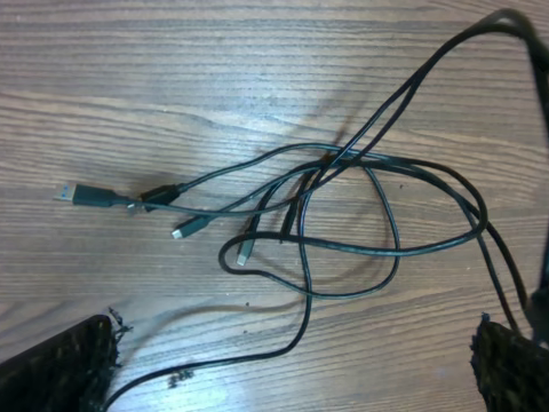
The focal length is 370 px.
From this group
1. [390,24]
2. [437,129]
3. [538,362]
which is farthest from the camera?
[437,129]

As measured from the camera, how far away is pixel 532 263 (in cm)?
40.7

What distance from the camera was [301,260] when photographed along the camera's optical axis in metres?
0.349

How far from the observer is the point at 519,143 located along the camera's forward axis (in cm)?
38.5

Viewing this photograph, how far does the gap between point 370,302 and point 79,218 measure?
274 mm

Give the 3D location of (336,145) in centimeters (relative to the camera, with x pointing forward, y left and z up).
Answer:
(34.3, -5.9, 5.6)

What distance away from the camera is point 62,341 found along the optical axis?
0.261ft

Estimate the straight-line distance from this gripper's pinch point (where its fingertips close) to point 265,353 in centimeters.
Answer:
27.9

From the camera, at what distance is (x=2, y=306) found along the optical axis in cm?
30.3

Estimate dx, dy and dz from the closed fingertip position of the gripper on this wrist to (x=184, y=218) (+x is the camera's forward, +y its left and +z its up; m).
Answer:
(0.229, 0.081, 0.024)

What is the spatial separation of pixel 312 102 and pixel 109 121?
0.170m

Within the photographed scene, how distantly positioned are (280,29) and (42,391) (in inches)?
12.43

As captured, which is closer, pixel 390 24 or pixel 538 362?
pixel 538 362

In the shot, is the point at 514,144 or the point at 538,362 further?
the point at 514,144

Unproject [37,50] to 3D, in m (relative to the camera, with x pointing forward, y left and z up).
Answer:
(0.288, 0.177, 0.116)

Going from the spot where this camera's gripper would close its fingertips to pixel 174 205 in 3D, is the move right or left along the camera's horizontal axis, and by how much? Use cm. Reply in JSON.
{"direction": "left", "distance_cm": 8.9}

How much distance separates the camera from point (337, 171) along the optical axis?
345mm

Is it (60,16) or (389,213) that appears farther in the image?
(389,213)

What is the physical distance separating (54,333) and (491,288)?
43.1 centimetres

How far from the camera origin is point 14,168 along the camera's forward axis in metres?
0.294

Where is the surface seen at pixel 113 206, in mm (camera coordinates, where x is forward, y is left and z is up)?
(311, 130, 0)

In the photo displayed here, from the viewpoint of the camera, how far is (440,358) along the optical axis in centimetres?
39.5

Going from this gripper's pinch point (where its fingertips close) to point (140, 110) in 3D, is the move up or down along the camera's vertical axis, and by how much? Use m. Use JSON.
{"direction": "up", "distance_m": 0.111}

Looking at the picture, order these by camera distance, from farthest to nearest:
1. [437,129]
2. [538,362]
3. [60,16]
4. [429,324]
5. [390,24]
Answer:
[429,324] → [437,129] → [390,24] → [60,16] → [538,362]

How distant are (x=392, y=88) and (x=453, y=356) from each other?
0.297m

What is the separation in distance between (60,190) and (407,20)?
34.0 cm

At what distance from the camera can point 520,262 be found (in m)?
0.403
